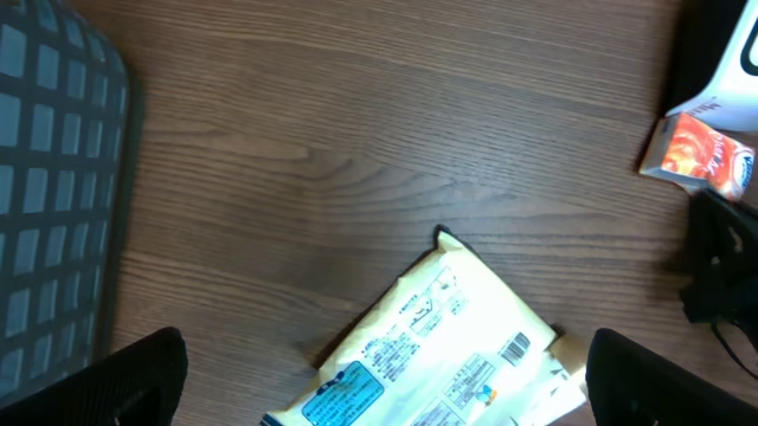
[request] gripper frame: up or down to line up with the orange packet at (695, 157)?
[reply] Move the gripper down.
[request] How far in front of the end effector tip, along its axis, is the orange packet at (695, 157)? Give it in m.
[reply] Still 0.232 m.
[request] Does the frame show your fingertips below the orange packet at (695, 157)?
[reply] Yes.
